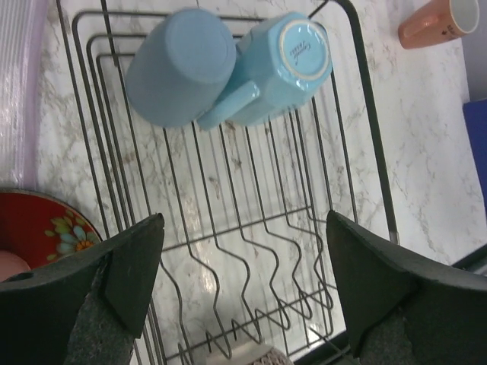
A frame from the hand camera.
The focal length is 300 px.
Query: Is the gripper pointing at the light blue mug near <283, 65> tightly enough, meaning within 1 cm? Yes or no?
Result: No.
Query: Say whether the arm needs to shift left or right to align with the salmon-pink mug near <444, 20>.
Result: Right.
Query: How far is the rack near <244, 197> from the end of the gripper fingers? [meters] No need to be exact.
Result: 0.21 m.
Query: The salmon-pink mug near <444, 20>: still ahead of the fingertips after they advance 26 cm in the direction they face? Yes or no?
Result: Yes.
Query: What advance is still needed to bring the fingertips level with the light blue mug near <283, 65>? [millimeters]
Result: 128 mm.
